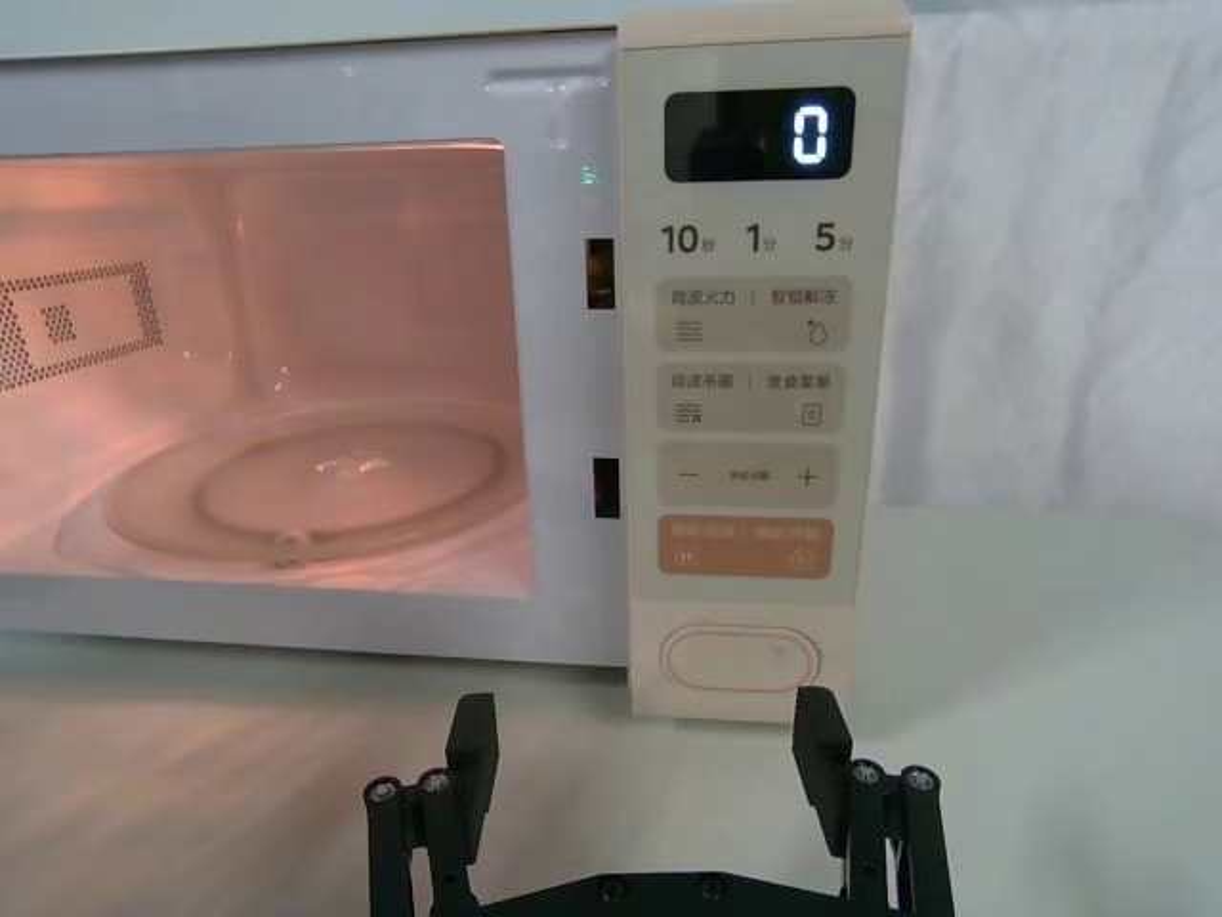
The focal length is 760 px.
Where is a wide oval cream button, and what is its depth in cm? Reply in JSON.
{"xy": [707, 658], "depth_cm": 27.6}
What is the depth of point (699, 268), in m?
0.225
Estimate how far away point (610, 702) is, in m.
0.316
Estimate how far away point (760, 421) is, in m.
0.240
